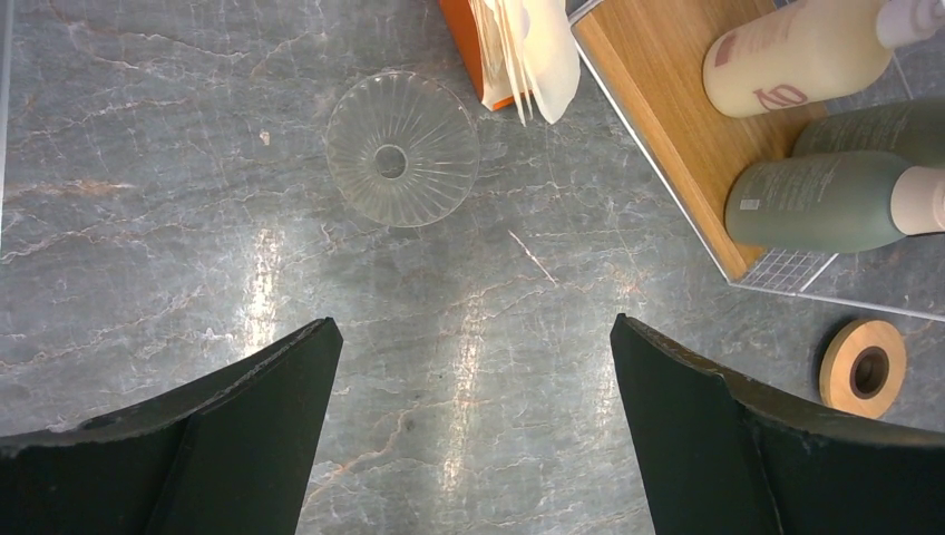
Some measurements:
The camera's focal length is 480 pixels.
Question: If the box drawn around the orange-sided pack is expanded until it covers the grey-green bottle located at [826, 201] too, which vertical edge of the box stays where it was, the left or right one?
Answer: left

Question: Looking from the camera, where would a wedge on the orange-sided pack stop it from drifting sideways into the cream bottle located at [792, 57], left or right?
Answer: right

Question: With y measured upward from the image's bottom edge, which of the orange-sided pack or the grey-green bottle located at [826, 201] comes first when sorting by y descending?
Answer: the orange-sided pack

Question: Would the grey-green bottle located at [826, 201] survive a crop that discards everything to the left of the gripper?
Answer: yes

